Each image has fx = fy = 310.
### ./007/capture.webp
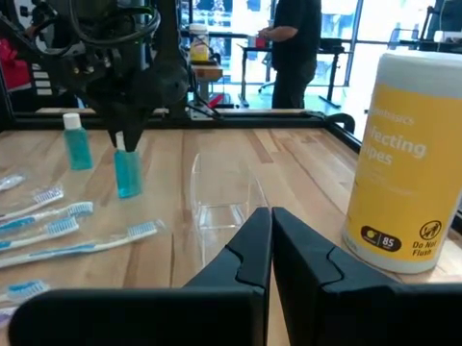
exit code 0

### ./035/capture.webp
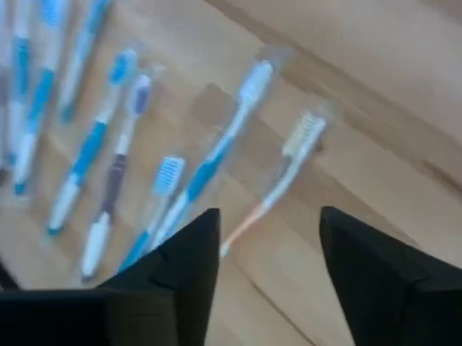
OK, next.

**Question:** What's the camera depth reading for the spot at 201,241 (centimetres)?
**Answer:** 7.9

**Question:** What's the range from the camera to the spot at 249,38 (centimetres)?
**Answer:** 21.0

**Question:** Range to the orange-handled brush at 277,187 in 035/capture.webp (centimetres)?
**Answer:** 20.7

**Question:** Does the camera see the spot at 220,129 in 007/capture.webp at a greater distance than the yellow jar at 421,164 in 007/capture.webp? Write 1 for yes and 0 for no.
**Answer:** 1

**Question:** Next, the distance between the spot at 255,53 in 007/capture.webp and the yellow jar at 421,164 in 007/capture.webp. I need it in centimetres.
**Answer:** 429.7

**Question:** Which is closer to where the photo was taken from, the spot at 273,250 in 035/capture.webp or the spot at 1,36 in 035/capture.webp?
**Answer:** spot at 273,250 in 035/capture.webp

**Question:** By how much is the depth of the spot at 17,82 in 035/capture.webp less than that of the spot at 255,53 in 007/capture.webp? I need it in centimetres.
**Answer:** 393.8

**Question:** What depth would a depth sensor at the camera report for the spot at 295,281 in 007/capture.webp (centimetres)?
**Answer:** 7.7

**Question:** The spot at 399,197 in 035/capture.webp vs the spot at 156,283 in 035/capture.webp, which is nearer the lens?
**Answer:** spot at 156,283 in 035/capture.webp

